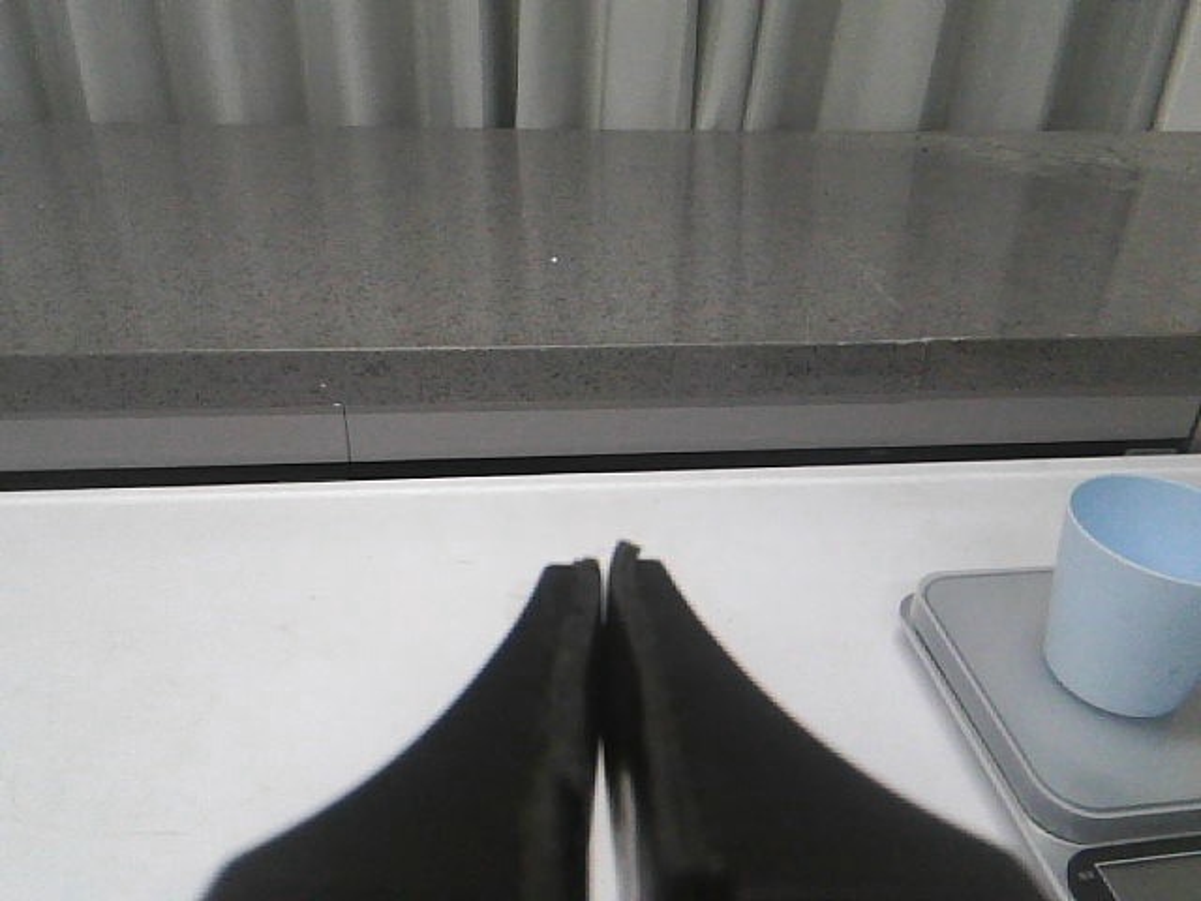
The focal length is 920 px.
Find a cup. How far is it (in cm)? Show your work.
Pixel: (1132, 590)
Endpoints: (1122, 473), (1122, 716)
Apparent size = 716 - 473 = 243 px
Real size ~ 10.2 cm
Depth = focal length * real size / apparent size = 920 * 10.2 / 243 = 38.6 cm
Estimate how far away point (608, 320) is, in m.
0.604
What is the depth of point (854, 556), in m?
0.548
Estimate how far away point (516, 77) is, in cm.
108.3
